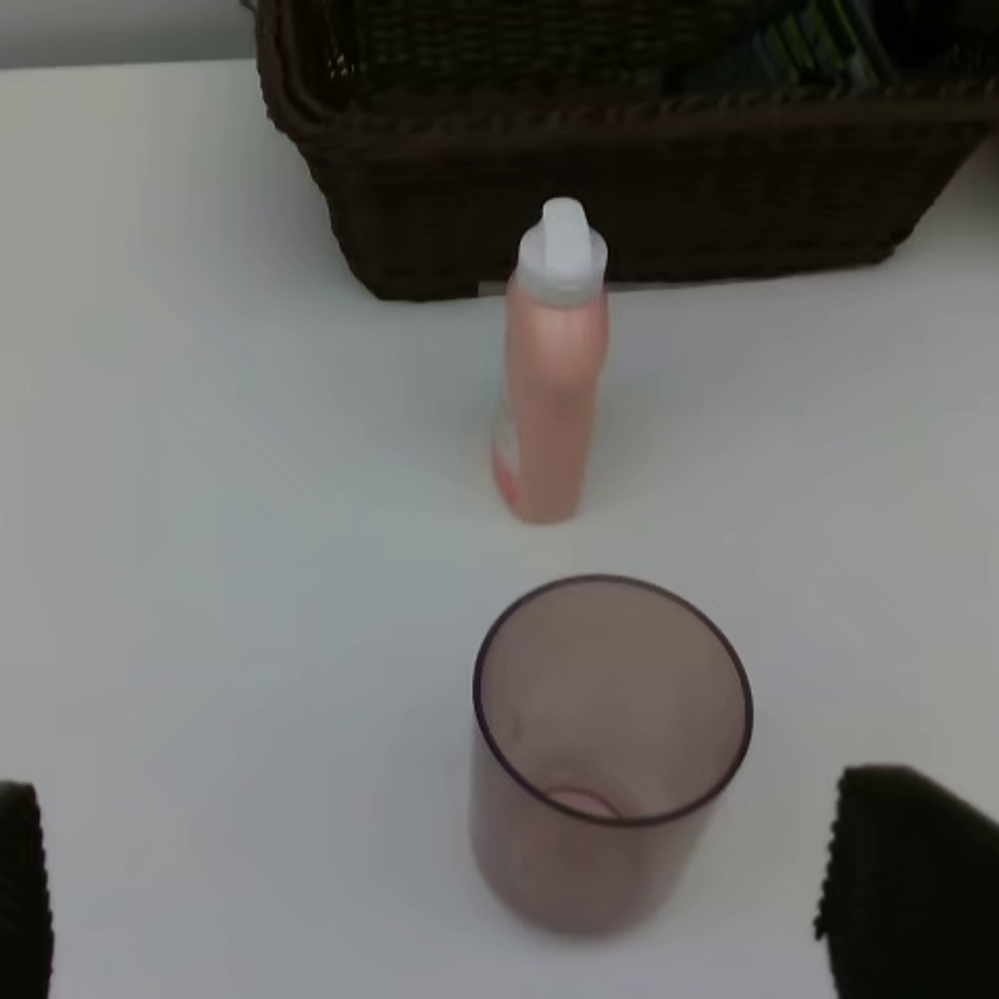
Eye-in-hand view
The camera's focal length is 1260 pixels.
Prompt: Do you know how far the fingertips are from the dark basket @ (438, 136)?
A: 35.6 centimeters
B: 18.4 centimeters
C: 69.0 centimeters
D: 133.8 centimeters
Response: A: 35.6 centimeters

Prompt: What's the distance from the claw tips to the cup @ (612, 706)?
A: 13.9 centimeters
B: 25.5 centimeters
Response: B: 25.5 centimeters

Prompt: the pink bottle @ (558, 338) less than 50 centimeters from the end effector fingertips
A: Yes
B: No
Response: A: Yes

